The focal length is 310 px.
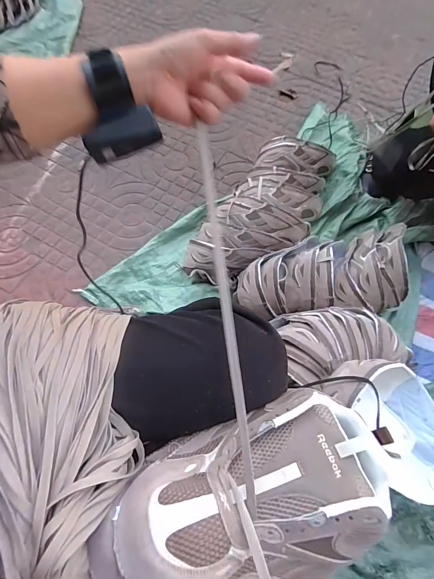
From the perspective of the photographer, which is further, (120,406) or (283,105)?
(283,105)

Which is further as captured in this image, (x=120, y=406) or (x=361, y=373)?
(x=361, y=373)

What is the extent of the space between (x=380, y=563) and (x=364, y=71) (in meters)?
1.521

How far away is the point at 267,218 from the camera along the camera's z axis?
78.6cm

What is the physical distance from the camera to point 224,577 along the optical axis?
0.250 metres

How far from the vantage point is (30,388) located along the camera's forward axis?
273 millimetres

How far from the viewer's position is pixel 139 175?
98.5cm

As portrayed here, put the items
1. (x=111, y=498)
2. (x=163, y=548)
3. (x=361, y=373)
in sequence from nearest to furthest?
(x=163, y=548) → (x=111, y=498) → (x=361, y=373)

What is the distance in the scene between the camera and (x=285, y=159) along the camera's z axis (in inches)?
33.61

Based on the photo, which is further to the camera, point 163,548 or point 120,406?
point 120,406

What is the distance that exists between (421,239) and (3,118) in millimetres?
1012

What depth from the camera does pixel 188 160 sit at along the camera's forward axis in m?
1.030

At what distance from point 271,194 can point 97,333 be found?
61.4cm

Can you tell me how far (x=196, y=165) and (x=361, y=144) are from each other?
548 millimetres

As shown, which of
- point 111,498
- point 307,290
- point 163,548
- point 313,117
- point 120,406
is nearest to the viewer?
point 163,548

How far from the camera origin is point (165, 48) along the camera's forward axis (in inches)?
10.84

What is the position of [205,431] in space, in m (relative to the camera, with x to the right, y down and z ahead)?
(-0.013, 0.149, 0.340)

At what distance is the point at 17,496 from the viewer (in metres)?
0.238

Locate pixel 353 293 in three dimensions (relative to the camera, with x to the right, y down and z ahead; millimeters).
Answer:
(313, 6, 736)

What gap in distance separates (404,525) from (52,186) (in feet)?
3.993

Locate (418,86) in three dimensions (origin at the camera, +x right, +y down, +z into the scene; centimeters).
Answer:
(77.2, -78.3, 120.1)

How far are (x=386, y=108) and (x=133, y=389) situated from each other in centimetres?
136.5

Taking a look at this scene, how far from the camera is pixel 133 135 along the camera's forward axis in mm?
277
